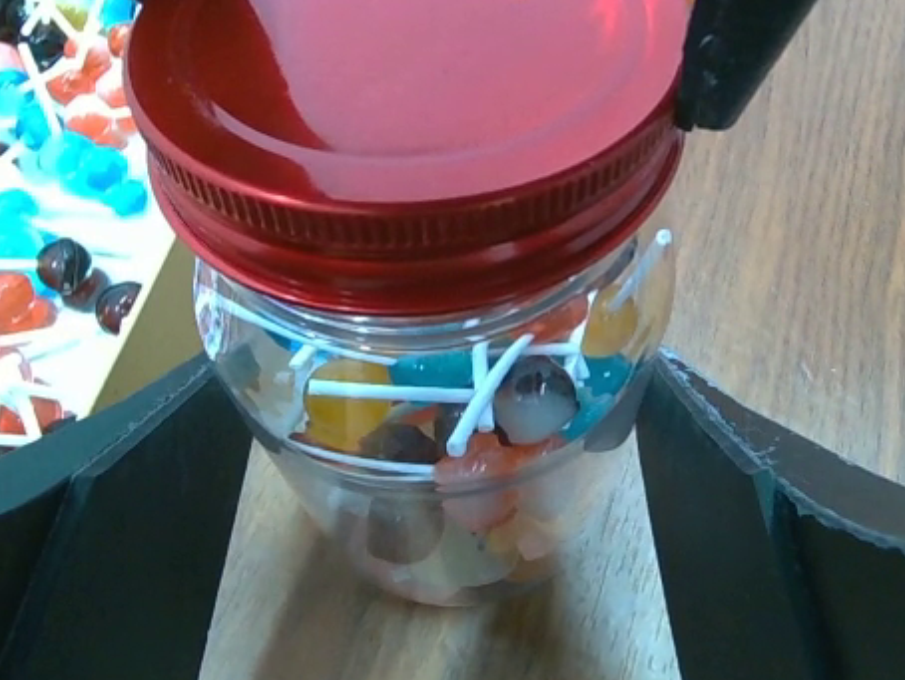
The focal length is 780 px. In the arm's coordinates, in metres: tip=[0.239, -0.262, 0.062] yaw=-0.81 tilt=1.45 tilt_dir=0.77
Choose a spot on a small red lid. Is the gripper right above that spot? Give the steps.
Small red lid: pixel (401, 88)
Where the gripper would land: (448, 361)
Gap right in the image ≈ 0.002 m
Gap up in the image ≈ -0.010 m, after correcting for the viewing angle (in raw pixels, the point is above the landing spot)
Image right, in the arm's axes = (cos(yaw), sin(yaw)) = (cos(-0.81), sin(-0.81)) = (0.689, -0.724)
Image up, in the arm's axes = (-sin(yaw), cos(yaw)) = (0.724, 0.689)
Move = gap right * image right + gap up * image up = 0.002 * (0.689, -0.724) + (-0.010) * (0.724, 0.689) = (-0.006, -0.008) m
New position = tip + move = (0.239, -0.262) + (-0.006, -0.008) = (0.233, -0.270) m
Distance to move = sqrt((-0.006)^2 + (-0.008)^2) = 0.010 m
Lined up (within 0.02 m)? 0.010 < 0.02, so yes
